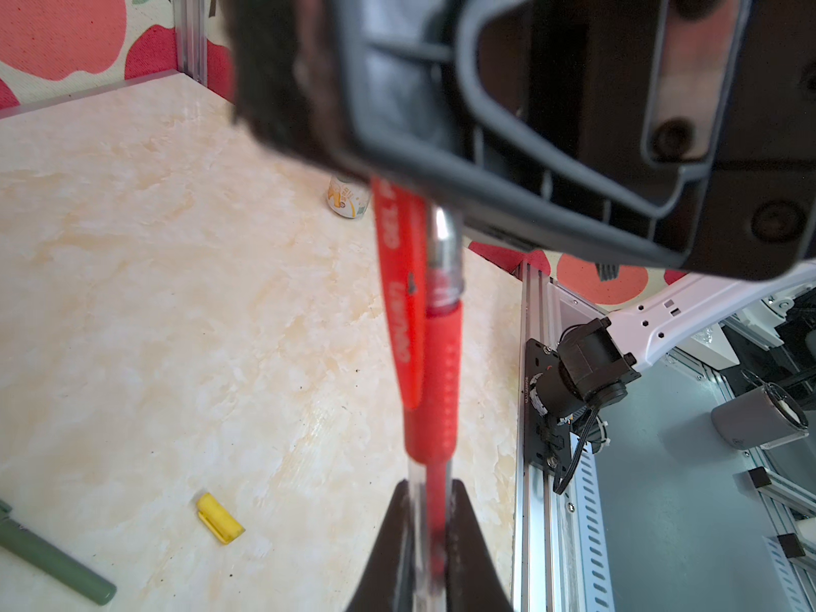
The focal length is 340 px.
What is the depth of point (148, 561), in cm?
24.0
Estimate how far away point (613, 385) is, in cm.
39.3
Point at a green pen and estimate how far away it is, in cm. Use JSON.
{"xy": [94, 585], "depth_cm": 21.8}
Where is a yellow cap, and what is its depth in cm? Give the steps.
Pixel: (212, 515)
Edge pixels: (198, 500), (235, 538)
Apparent size = √((235 - 198)² + (538 - 500)²) = 53 px
Real size ≈ 4.0 cm
Depth = focal length × real size / apparent size = 340 × 4.0 / 53 = 25.7 cm
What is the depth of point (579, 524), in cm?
41.3
